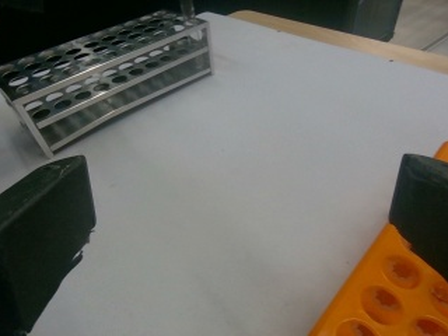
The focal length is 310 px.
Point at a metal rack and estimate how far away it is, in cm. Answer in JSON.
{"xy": [49, 81], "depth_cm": 30.6}
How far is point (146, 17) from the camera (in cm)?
42.1
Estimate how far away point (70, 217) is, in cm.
7.5
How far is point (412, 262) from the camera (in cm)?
15.6
